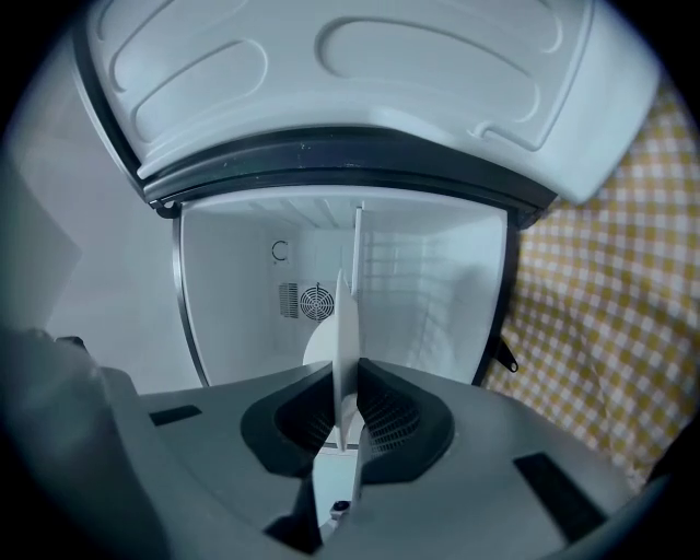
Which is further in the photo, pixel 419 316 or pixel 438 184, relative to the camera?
pixel 419 316

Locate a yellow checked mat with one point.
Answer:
(613, 306)

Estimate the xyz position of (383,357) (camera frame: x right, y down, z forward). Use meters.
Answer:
(0.085, 0.200, 0.403)

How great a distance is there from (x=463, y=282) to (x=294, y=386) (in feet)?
0.864

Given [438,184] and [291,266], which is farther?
[291,266]

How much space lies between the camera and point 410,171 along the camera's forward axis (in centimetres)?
10.5

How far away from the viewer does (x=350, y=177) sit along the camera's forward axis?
12.8 centimetres

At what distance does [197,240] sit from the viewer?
18.4cm

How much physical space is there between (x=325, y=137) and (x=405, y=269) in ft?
1.050

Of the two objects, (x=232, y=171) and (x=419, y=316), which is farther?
(x=419, y=316)

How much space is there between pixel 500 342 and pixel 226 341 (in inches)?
17.22

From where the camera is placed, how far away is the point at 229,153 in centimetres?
8.8

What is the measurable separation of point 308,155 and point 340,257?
0.268 metres

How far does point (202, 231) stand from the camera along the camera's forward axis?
0.622ft

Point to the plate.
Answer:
(343, 339)

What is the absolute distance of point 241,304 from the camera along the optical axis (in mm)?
292

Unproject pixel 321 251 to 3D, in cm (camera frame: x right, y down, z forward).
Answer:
(-6.5, -6.4, 36.1)

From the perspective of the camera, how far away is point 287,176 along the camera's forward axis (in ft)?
0.407

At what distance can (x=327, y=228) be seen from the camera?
1.075 ft
